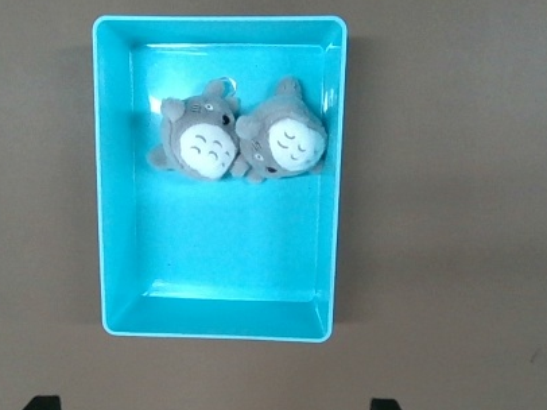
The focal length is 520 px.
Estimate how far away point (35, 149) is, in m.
0.62
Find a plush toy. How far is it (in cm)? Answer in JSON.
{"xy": [284, 138], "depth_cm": 53.0}
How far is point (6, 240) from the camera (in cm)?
64.2
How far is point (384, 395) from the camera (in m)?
0.66
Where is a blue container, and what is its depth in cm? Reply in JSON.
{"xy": [231, 258], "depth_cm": 63.5}
